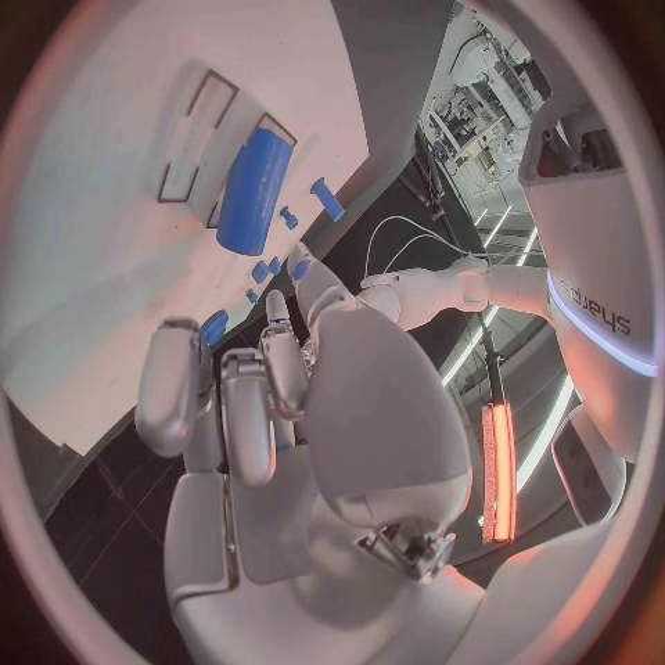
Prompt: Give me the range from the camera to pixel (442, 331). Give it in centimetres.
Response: 104.5 centimetres

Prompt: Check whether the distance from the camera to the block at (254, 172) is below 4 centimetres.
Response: no

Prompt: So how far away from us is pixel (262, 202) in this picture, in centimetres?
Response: 9.3 centimetres

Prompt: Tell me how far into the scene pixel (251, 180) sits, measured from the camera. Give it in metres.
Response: 0.084 metres

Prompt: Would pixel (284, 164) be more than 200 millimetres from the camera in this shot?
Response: no

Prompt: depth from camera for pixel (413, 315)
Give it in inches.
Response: 14.8 inches

